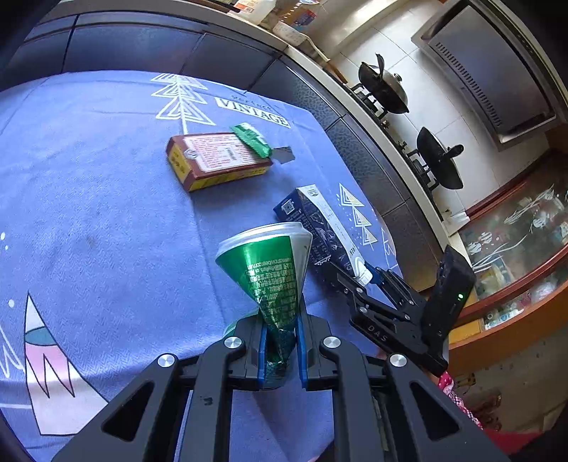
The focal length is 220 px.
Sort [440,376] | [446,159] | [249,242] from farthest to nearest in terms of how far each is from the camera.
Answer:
[446,159] → [440,376] → [249,242]

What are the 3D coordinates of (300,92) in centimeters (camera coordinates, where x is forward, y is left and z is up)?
(68.0, -7.4, 57.6)

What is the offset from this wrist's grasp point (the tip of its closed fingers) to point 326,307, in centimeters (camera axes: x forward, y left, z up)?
(12.1, -5.6, -4.2)

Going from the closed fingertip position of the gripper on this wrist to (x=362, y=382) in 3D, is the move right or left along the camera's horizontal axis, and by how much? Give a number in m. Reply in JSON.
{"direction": "right", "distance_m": 0.026}

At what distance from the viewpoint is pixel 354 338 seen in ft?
0.858

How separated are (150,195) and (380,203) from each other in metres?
0.741

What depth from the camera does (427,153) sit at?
2.252 feet

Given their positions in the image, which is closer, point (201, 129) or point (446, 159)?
point (201, 129)

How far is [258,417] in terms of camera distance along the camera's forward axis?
142 millimetres

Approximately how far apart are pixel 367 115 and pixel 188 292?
0.758m

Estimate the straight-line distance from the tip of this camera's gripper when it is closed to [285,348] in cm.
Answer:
3.9

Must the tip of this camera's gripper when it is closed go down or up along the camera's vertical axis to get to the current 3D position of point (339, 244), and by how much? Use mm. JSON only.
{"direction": "up", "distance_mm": 35}

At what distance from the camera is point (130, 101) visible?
0.185 m

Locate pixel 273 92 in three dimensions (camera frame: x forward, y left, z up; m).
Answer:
(0.726, 0.031, 0.613)

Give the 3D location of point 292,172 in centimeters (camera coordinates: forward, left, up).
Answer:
(32.9, -1.9, 11.2)

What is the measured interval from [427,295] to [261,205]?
0.859 meters

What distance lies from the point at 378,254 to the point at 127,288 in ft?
1.360

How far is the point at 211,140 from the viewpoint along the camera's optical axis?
206 mm

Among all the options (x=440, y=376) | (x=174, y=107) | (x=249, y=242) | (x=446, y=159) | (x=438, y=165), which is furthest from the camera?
(x=438, y=165)

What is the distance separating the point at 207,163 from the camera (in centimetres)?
18.9

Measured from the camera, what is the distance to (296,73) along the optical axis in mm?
644

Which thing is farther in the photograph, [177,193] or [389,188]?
[389,188]

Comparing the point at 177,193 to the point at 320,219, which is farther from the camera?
the point at 320,219

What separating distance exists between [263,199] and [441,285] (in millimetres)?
216

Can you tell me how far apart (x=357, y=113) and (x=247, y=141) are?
0.579 meters

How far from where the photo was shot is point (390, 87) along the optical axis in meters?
0.610

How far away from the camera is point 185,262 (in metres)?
0.165
